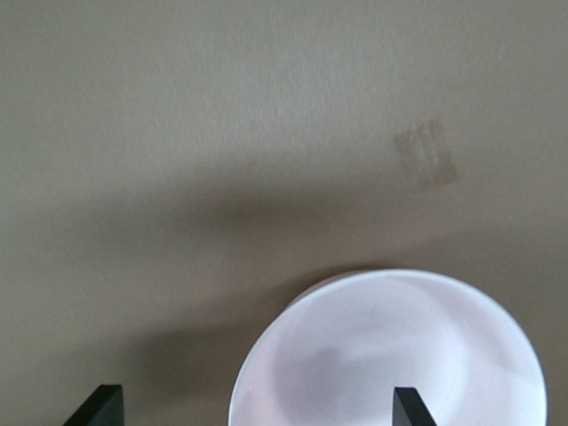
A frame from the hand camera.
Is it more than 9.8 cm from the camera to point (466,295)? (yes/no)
yes
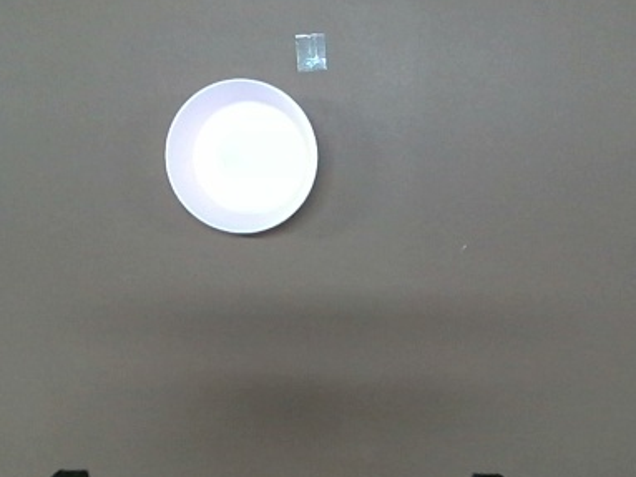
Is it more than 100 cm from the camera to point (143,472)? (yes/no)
no
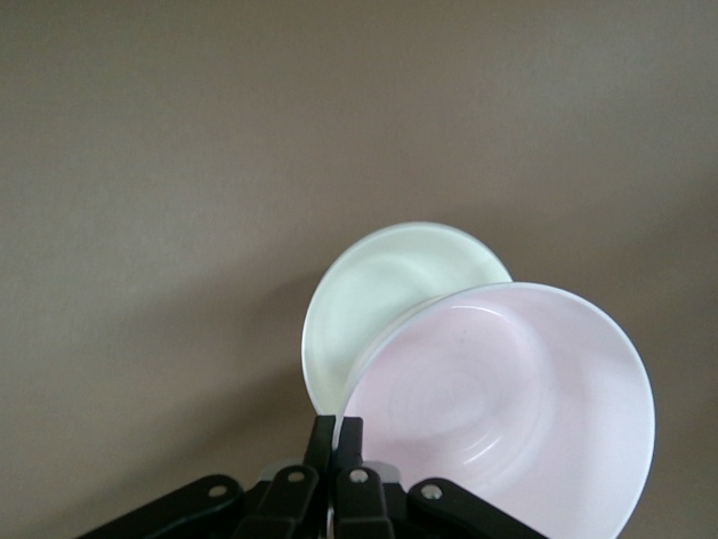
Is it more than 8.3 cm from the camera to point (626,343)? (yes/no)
yes
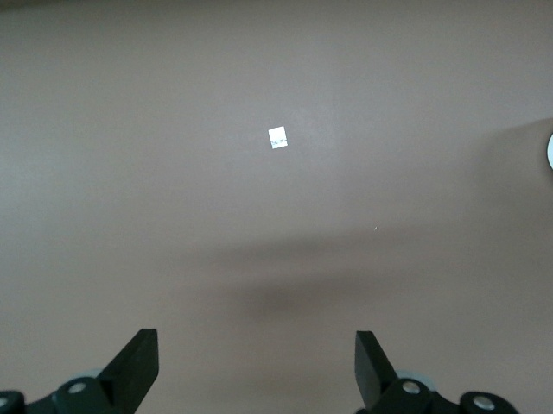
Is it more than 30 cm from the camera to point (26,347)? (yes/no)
yes
